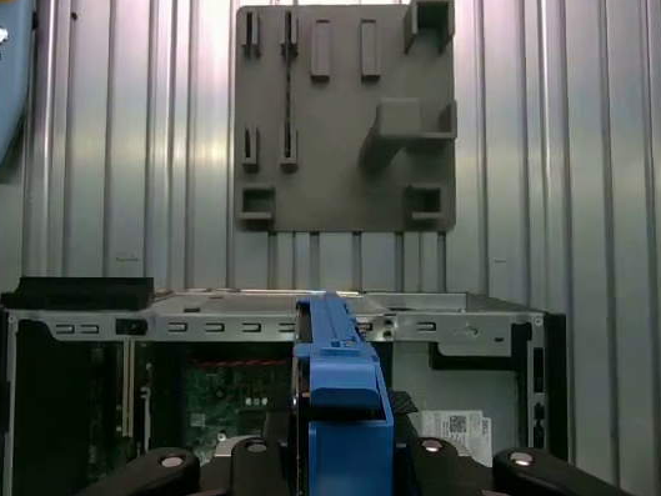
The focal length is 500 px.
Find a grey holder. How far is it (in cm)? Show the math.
Pixel: (346, 120)
Edges: (344, 6), (346, 229)
Size in the image = √((346 - 344)² + (229 - 6)²) = 223 px
Real size ≈ 21.5 cm
Depth = focal length × real size / size in the image = 500 × 21.5 / 223 = 48.2 cm
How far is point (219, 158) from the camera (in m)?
0.479
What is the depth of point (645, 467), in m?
0.454
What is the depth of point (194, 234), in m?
0.476
